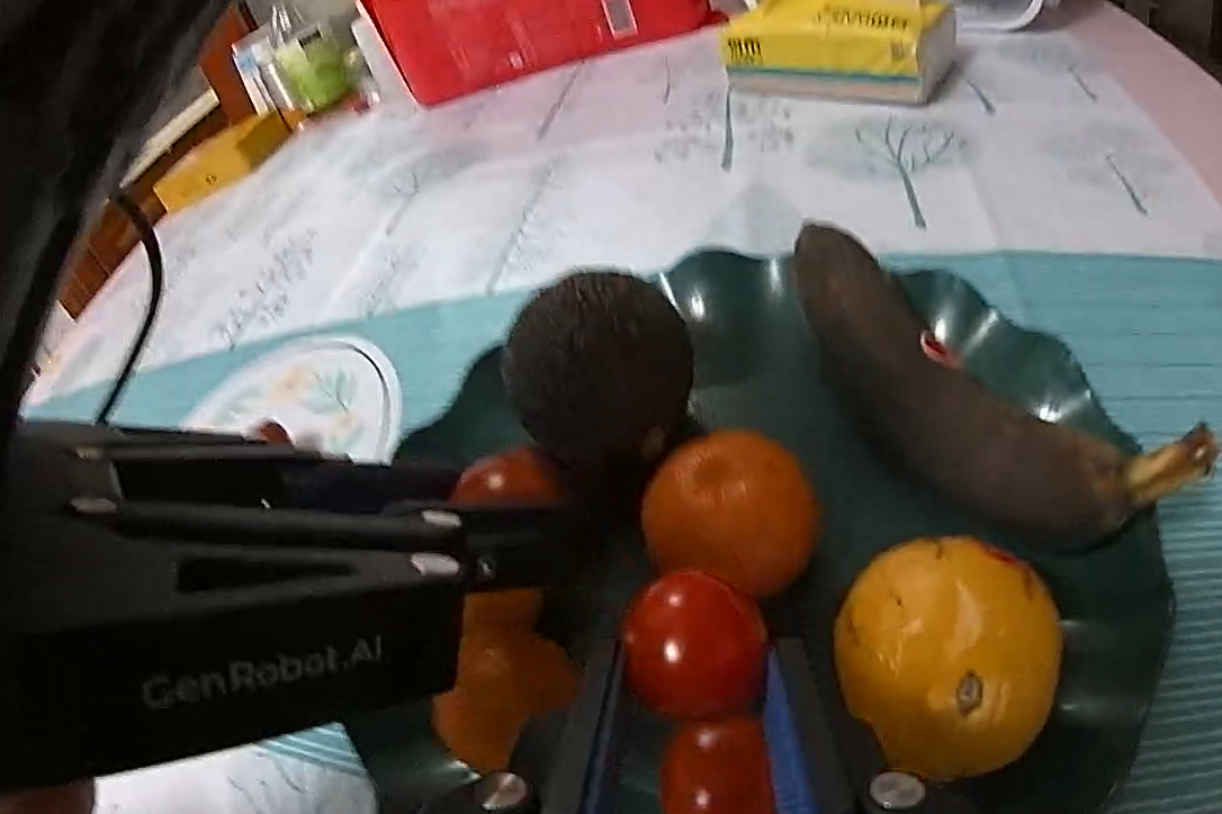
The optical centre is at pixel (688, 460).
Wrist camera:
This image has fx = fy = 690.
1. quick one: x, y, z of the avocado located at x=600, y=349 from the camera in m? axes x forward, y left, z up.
0.189, 0.026, 0.036
